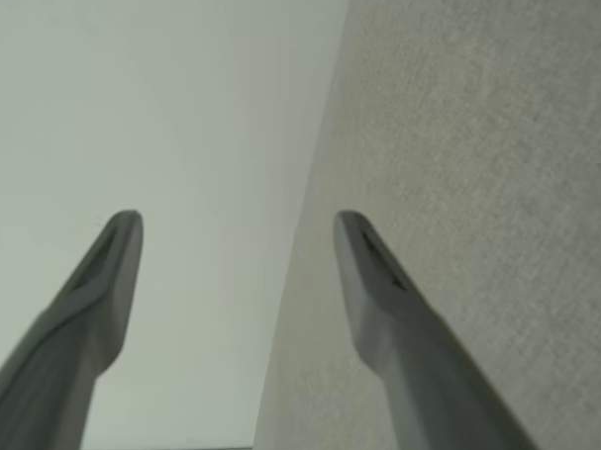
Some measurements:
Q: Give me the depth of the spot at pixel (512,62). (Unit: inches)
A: 7.0 inches
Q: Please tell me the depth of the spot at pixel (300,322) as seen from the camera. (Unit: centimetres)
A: 41.7 centimetres
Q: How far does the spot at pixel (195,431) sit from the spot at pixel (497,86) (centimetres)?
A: 99.9 centimetres
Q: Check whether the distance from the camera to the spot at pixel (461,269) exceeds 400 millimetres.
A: nope
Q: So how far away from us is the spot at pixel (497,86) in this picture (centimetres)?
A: 18.3 centimetres
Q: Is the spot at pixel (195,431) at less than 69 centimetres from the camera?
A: nope
